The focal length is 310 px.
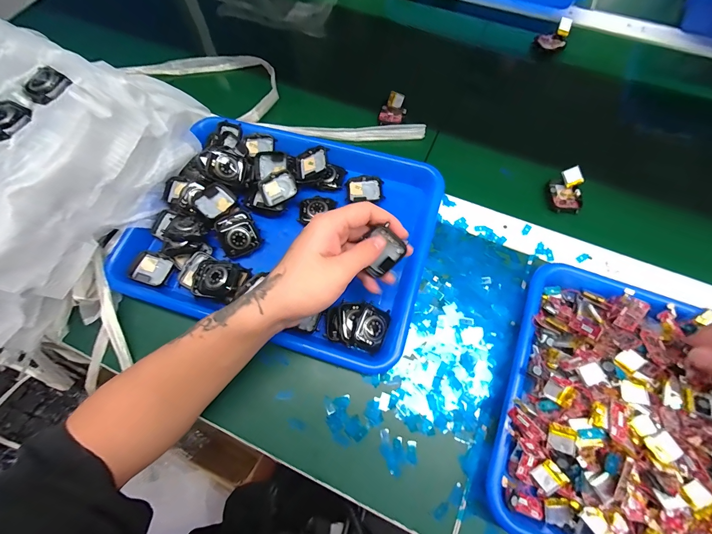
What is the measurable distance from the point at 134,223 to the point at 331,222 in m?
0.27

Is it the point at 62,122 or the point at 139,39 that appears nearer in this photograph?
the point at 62,122

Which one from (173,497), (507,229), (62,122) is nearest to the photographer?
(62,122)

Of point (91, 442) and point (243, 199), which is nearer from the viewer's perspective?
point (91, 442)

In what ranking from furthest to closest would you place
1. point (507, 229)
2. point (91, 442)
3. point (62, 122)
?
1. point (507, 229)
2. point (62, 122)
3. point (91, 442)

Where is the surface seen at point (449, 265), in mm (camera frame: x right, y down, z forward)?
(108, -2, 361)

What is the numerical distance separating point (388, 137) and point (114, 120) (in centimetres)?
30.9

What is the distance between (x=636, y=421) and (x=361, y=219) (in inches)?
11.01

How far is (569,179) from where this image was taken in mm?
385

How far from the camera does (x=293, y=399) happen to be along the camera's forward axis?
12.67 inches

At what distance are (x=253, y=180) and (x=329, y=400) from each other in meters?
0.27

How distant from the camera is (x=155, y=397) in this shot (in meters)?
0.26

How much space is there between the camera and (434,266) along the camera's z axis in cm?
36.0

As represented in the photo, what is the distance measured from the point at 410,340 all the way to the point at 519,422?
118mm

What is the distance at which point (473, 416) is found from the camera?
0.31 metres

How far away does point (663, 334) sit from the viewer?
0.29 metres

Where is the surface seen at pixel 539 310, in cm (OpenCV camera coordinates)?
(18.5, 4.4, 31.7)

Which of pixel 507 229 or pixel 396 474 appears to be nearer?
pixel 396 474

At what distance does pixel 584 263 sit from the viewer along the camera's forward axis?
1.172 feet

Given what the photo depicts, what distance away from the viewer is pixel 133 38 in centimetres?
89.8

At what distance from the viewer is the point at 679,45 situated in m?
0.49

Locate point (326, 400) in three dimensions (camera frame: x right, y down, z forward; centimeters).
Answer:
(-2.9, 13.5, 31.8)

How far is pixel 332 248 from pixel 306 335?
4.69 inches
